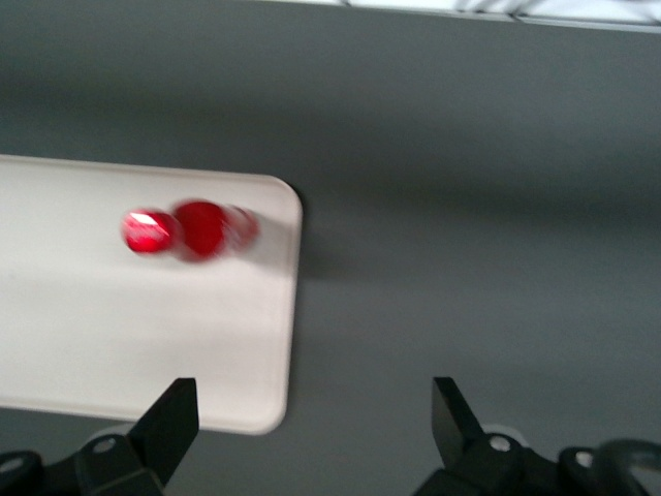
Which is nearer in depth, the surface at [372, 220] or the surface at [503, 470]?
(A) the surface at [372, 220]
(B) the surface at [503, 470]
(B) the surface at [503, 470]
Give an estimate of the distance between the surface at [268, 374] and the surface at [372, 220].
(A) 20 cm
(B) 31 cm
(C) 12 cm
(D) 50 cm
(A) 20 cm
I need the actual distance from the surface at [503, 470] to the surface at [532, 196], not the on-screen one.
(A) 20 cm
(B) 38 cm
(B) 38 cm
